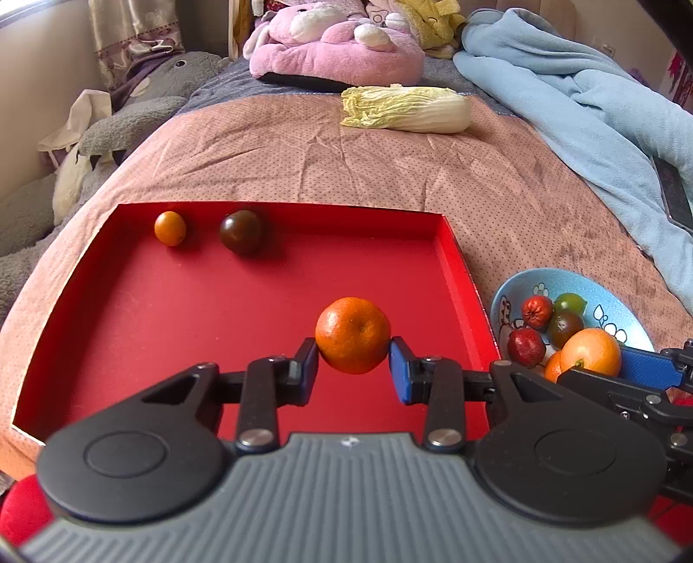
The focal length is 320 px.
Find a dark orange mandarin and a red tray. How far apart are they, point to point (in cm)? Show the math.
Dark orange mandarin: pixel (353, 340), depth: about 13.9 cm
Red tray: pixel (152, 325), depth: about 21.5 cm
Difference in the image plane: about 15.8 cm
Depth difference = 21.5 - 13.9 = 7.6 cm
Total distance = sqrt(difference in the image plane^2 + depth difference^2) = sqrt(15.8^2 + 7.6^2) = 17.5 cm
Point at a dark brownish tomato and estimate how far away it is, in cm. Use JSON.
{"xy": [241, 231], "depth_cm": 25.9}
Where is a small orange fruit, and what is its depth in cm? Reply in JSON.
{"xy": [170, 228], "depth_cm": 25.9}
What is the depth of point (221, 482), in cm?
4.6
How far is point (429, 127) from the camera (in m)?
0.464
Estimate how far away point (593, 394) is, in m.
0.096
